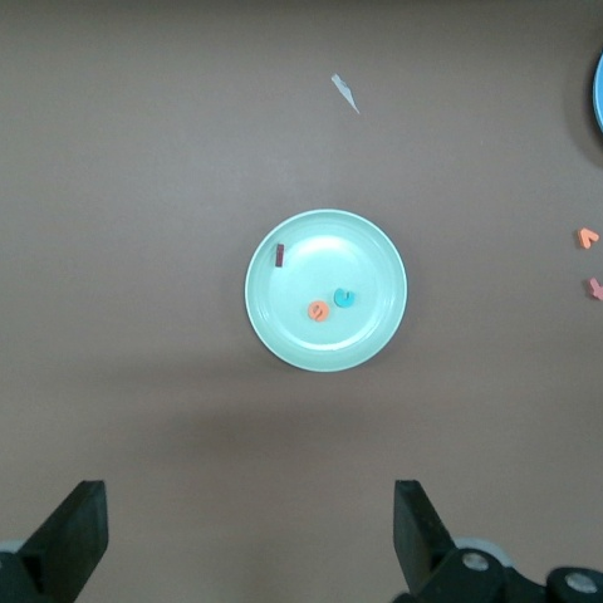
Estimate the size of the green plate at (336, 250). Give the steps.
True size: about 19.8 cm
Opposite edges: (325, 210), (325, 371)
Apparent size = 371 - 210 = 161 px
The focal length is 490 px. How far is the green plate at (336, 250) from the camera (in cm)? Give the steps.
Depth = focal length * true size / apparent size = 490 * 19.8 / 161 = 60.3 cm
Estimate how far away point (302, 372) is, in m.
0.63
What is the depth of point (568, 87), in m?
0.61
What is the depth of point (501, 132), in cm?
60.8
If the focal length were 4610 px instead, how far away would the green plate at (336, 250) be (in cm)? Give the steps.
Depth = focal length * true size / apparent size = 4610 * 19.8 / 161 = 566.9 cm
